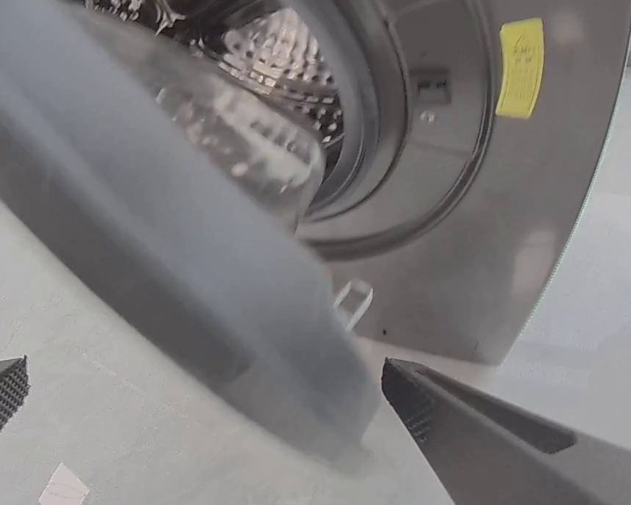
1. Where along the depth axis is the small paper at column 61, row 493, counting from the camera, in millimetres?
approx. 550 millimeters
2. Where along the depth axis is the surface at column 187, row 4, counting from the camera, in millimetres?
approx. 493 millimeters
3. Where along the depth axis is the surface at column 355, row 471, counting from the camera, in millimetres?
approx. 521 millimeters
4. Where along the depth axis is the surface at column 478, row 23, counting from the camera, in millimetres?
approx. 156 millimeters
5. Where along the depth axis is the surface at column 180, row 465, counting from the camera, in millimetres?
approx. 562 millimeters
